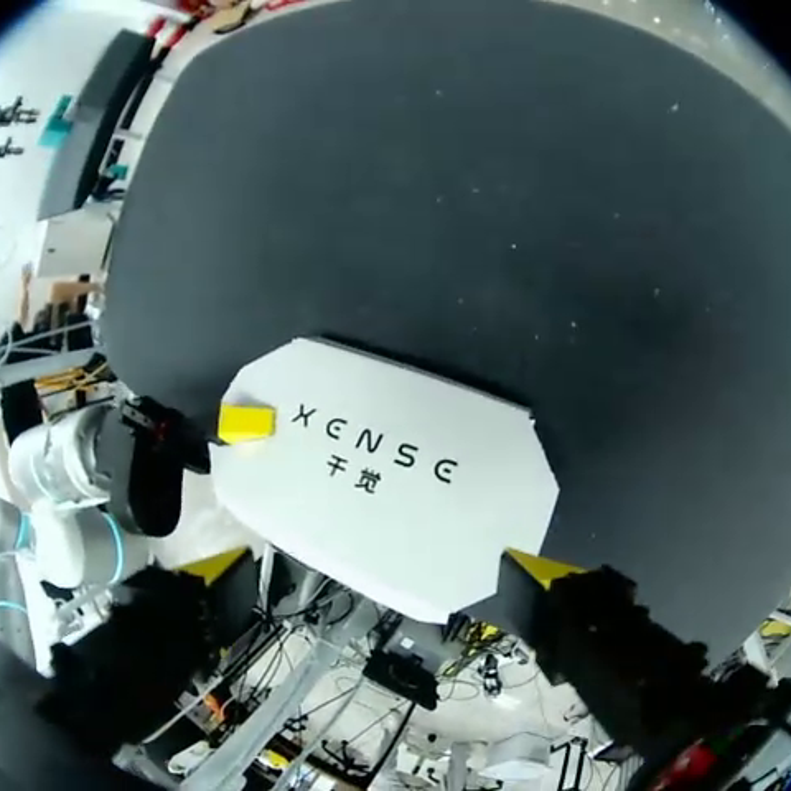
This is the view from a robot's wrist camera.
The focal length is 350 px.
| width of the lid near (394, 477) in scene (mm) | 161 |
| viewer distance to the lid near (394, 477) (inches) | 8.9 |
